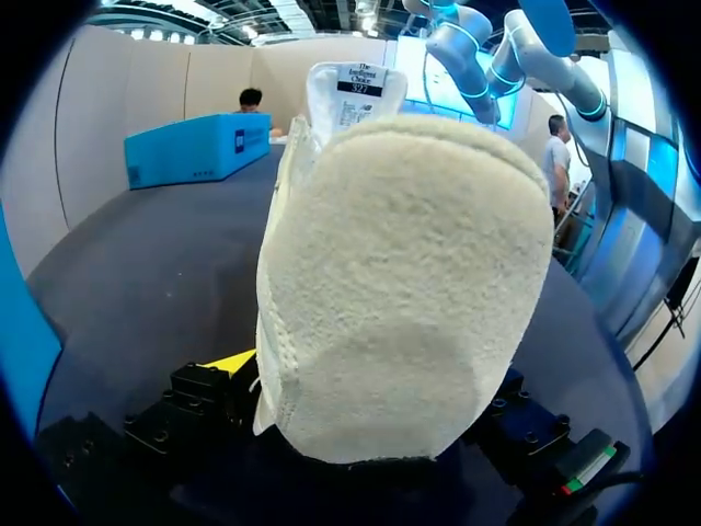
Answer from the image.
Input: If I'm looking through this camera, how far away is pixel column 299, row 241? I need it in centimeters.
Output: 4.7 cm.
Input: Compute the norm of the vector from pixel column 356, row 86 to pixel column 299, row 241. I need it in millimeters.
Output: 141 mm.
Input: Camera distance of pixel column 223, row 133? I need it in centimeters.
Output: 35.2 cm.
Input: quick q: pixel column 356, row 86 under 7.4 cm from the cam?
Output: No.
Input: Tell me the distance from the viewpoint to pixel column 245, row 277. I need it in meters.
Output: 0.177 m.
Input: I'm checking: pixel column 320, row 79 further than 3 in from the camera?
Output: Yes.
